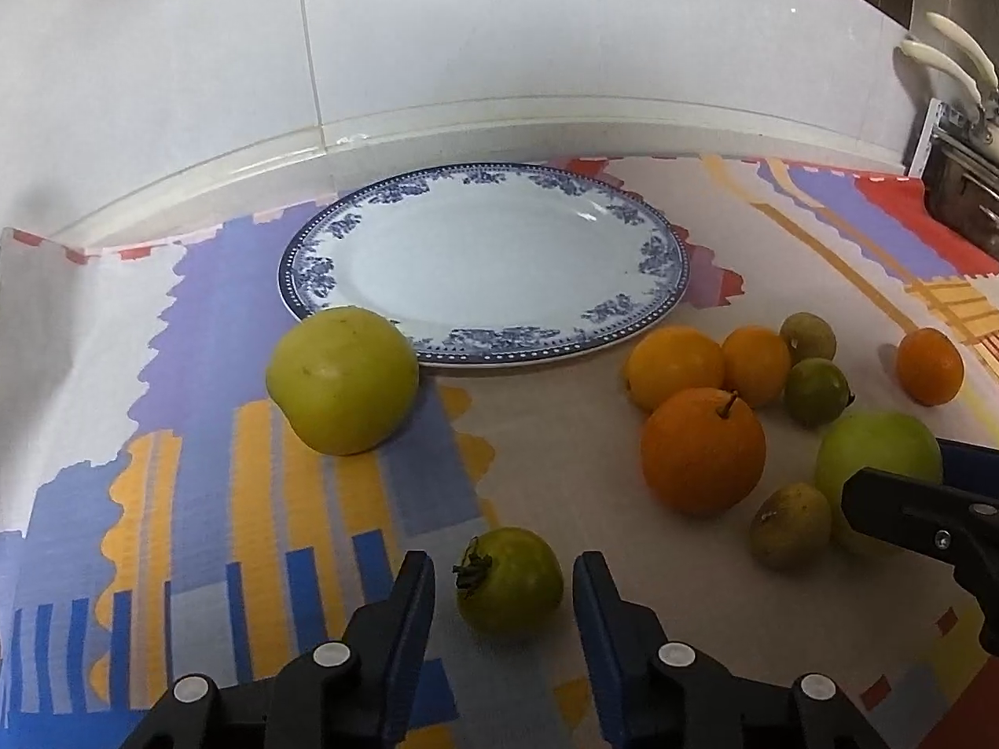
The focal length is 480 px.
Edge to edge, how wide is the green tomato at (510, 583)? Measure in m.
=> 0.026 meters
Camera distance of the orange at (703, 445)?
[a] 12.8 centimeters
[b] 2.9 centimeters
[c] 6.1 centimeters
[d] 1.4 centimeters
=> a
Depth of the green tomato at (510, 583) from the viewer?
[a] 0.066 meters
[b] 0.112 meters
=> b
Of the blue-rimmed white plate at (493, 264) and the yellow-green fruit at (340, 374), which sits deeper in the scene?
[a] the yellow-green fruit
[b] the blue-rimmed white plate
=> b
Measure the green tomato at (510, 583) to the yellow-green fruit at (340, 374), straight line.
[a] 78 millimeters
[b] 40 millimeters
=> a
